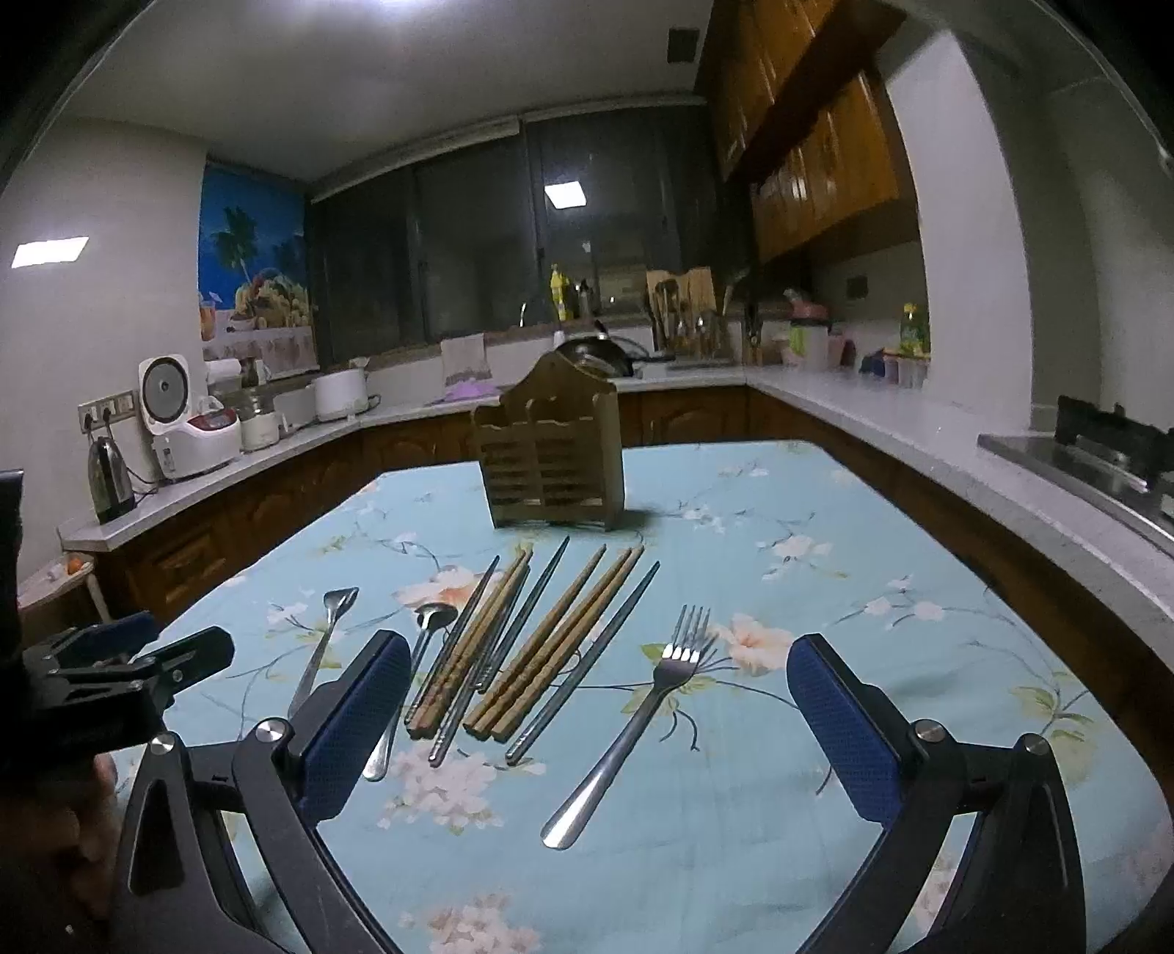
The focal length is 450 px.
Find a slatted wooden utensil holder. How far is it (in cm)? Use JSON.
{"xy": [548, 445], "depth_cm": 43.3}
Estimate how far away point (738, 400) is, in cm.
130.9
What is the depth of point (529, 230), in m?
1.808
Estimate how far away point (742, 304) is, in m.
1.654
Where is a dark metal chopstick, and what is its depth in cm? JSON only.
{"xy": [593, 654], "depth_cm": 26.8}
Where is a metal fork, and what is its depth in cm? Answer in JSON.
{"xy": [682, 654], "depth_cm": 25.7}
